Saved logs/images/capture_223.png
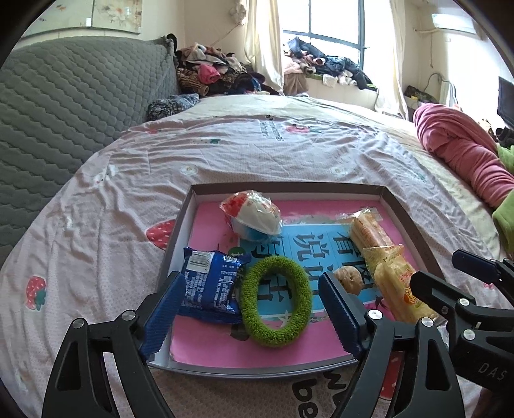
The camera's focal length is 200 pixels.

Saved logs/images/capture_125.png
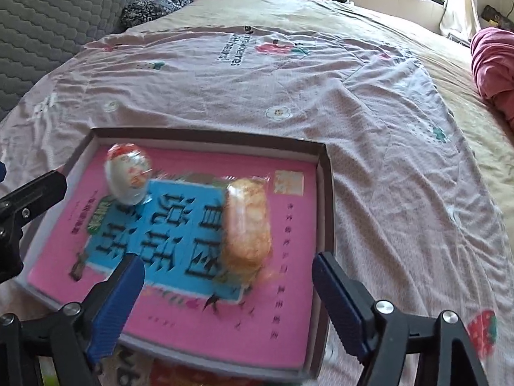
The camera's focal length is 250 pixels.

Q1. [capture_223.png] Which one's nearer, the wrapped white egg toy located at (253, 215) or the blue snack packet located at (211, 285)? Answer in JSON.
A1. {"value": "blue snack packet"}

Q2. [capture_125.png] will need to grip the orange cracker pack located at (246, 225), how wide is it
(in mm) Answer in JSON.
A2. {"value_mm": 40}

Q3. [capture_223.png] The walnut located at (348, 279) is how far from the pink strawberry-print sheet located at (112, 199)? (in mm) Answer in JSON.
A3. {"value_mm": 378}

